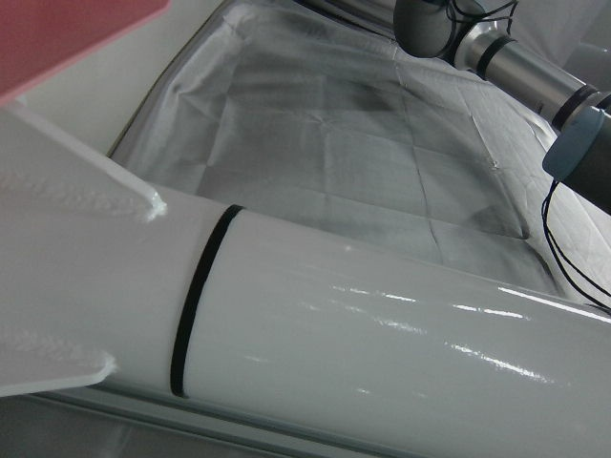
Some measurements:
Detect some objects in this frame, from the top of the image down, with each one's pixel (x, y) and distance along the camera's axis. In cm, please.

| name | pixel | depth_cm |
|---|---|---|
| black strap | [484, 61] | 87.6 |
| black strap | [583, 93] | 77.7 |
| gray fabric sheet | [282, 109] | 81.7 |

